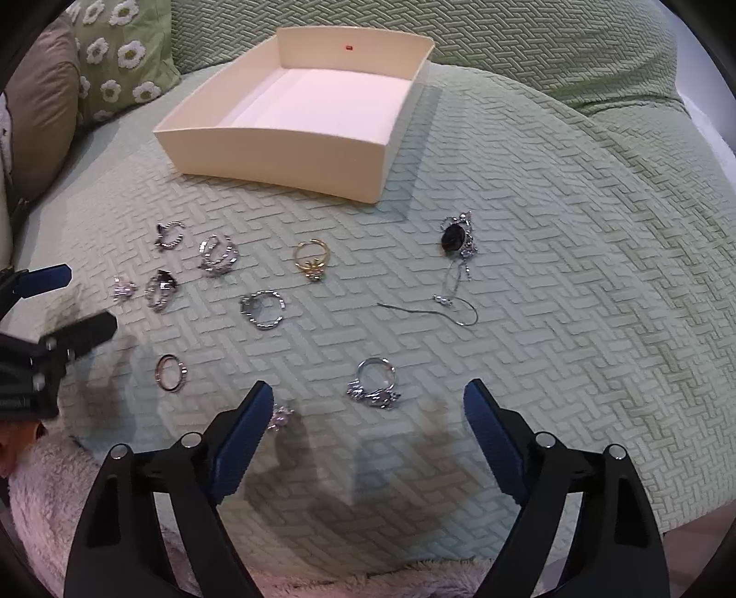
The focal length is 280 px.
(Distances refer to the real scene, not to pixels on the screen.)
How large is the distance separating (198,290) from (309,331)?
0.07 metres

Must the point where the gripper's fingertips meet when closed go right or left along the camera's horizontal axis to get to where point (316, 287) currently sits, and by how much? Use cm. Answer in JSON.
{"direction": "left", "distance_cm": 2.8}

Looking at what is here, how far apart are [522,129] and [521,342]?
0.652 feet

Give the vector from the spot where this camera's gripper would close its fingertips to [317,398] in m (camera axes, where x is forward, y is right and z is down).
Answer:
(0.004, -0.025, 0.010)

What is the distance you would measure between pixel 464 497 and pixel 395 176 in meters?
0.20

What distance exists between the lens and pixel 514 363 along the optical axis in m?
0.14

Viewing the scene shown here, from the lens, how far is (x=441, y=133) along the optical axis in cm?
19.5

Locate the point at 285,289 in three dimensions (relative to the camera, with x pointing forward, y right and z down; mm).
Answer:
(150, -44, -9)

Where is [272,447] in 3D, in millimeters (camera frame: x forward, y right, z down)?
(125, -47, 72)

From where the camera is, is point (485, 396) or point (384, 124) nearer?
point (485, 396)

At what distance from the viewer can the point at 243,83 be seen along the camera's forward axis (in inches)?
7.58

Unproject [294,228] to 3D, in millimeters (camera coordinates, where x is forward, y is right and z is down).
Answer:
(161, -43, -46)

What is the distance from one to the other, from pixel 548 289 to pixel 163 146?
0.938ft

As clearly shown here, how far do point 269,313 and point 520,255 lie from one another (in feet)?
0.51

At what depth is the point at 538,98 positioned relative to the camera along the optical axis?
21.8 cm

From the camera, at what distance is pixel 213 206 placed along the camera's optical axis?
16.7cm

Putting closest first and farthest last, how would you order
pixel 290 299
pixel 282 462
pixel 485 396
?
pixel 485 396
pixel 282 462
pixel 290 299

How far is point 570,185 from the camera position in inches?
6.71

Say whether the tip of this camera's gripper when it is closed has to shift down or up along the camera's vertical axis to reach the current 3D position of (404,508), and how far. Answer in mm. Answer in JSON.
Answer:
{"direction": "down", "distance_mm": 67}

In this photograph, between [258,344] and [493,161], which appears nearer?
[258,344]

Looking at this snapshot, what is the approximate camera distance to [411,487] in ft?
0.40

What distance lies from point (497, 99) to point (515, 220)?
16.7cm

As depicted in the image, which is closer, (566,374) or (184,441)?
(184,441)

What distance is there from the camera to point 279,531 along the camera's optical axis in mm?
111

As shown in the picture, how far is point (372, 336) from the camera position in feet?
0.47

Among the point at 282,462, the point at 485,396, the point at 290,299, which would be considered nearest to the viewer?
the point at 485,396

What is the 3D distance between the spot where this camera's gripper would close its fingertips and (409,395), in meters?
0.02
